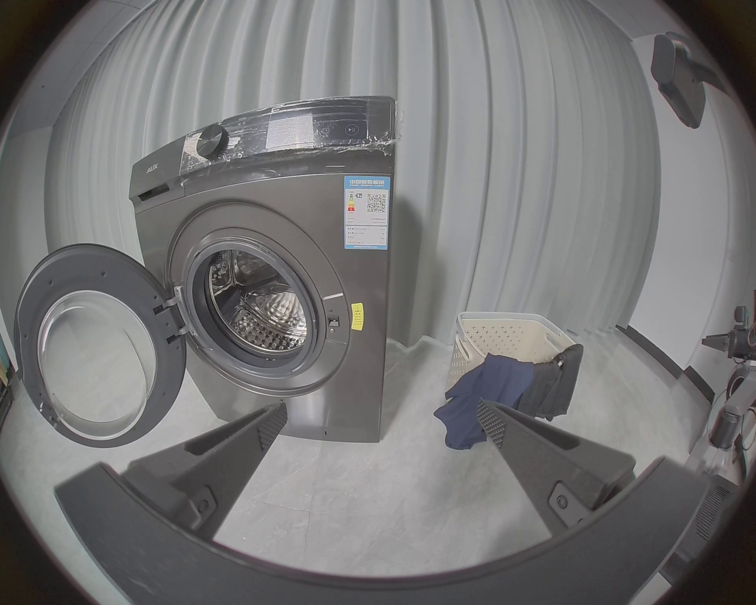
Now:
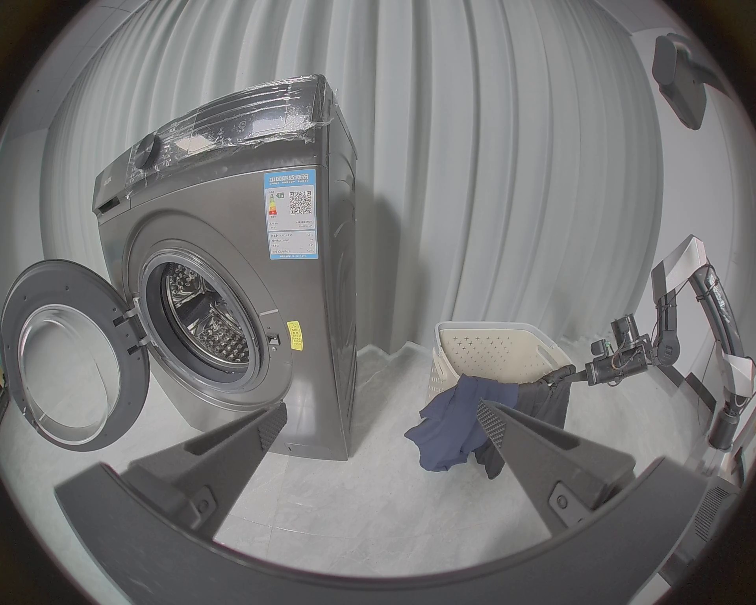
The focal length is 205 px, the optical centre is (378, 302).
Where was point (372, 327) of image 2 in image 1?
[391, 322]
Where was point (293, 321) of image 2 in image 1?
[358, 304]
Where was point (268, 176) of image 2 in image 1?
[349, 178]
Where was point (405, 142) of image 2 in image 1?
[427, 149]
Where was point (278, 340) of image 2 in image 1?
[338, 322]
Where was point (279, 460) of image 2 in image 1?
[312, 446]
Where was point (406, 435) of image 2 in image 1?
[435, 414]
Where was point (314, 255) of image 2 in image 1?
[384, 247]
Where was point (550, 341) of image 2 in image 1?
[557, 329]
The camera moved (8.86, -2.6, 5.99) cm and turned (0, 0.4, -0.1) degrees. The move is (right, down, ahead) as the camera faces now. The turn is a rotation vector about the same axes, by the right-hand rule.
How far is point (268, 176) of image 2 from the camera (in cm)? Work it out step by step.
In image 1: (349, 178)
Lens distortion: too large to triangulate
Estimated depth ≈ 20.5 cm
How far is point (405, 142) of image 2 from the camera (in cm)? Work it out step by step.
In image 1: (427, 149)
Lens distortion: too large to triangulate
Estimated depth ≈ 58.6 cm
